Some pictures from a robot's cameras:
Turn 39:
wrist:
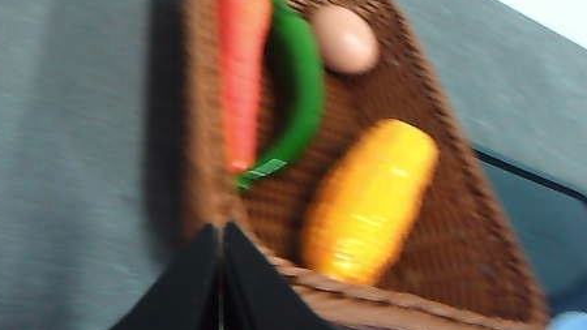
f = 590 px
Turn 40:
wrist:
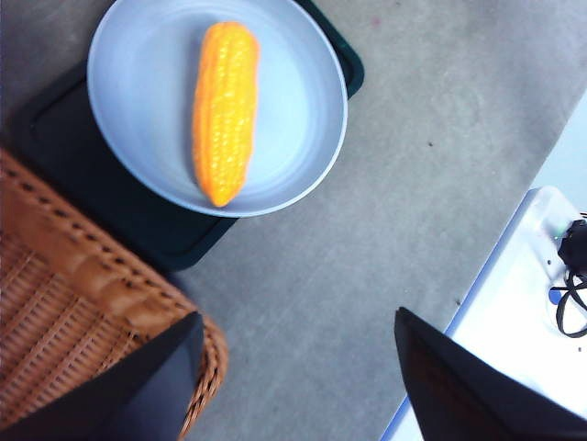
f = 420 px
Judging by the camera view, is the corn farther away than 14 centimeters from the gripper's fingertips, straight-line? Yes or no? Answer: Yes.
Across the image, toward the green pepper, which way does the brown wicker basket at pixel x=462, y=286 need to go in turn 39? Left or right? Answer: Left.
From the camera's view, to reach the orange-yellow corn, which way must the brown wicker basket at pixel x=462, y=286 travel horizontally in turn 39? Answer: Left.
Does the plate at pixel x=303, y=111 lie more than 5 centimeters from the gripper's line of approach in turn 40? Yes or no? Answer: No.
